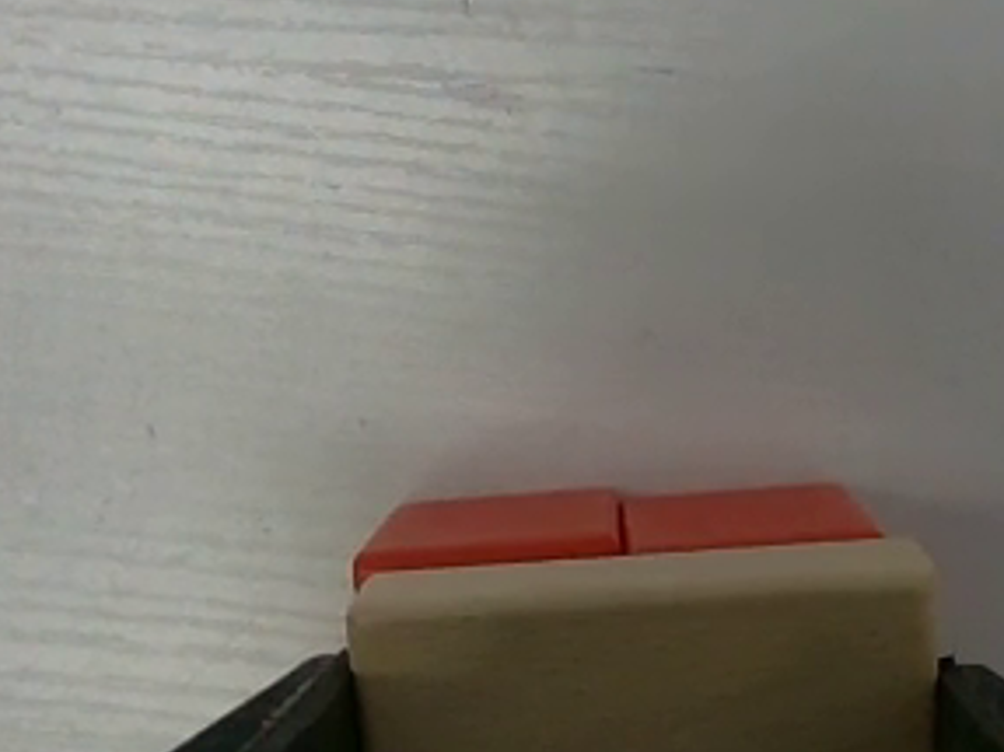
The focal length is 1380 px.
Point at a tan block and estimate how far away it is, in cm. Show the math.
Pixel: (648, 746)
Opposite edges: (366, 724), (931, 685)
Size in the image = sqrt((931 - 366)^2 + (724 - 685)^2) = 566 px
True size: about 5.8 cm
Distance = focal length * true size / size in the image = 1380 * 5.8 / 566 = 14.1 cm
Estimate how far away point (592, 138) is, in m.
0.169
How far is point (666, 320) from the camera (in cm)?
17.4
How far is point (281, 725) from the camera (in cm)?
12.1
